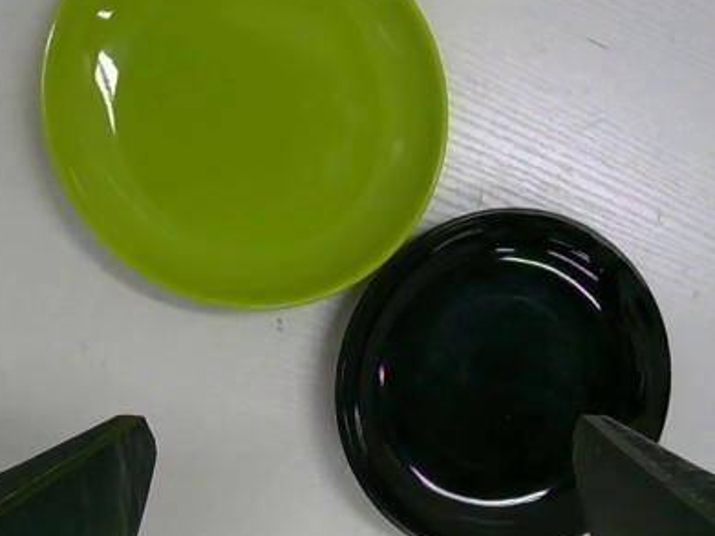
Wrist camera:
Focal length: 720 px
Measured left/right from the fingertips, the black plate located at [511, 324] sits 5.9 cm right.
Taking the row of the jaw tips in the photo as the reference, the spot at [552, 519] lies below it.
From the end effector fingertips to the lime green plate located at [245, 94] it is 17.6 cm.
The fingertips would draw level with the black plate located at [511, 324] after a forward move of 12.2 cm.
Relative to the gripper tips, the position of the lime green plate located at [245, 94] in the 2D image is higher.
